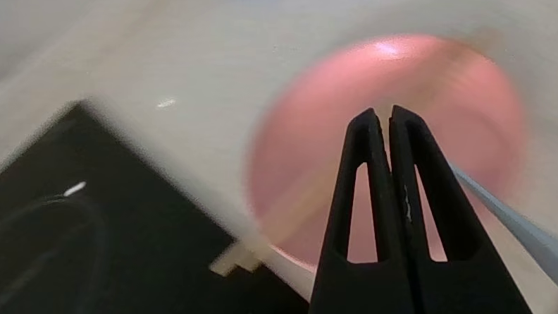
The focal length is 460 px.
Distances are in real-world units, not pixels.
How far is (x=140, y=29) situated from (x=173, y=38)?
0.079m

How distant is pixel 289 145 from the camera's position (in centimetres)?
36.7

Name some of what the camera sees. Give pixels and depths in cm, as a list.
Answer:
- tan chopstick (296, 197): 34.2 cm
- salmon-pink plate (332, 118): 37.0 cm
- black hob (36, 253): 45.3 cm
- fork (515, 217): 25.9 cm

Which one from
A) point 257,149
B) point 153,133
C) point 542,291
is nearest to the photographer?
point 542,291

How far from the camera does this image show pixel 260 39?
488 mm

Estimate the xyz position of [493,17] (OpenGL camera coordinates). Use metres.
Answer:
(0.179, 0.116, -0.357)

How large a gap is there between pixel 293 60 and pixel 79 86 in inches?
12.14

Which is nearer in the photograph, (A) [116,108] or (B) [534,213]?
(B) [534,213]

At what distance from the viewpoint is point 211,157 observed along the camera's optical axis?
16.47 inches

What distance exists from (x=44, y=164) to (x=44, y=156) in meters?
0.017

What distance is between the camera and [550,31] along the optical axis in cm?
32.1

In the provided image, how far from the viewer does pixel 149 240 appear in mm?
392

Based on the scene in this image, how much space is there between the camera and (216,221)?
368 millimetres

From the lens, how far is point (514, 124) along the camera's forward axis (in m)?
0.270

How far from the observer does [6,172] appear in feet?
1.877

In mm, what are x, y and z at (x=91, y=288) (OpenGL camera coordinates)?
(-148, -105, -394)

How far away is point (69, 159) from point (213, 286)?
0.273 meters

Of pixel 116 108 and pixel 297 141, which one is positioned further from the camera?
pixel 116 108
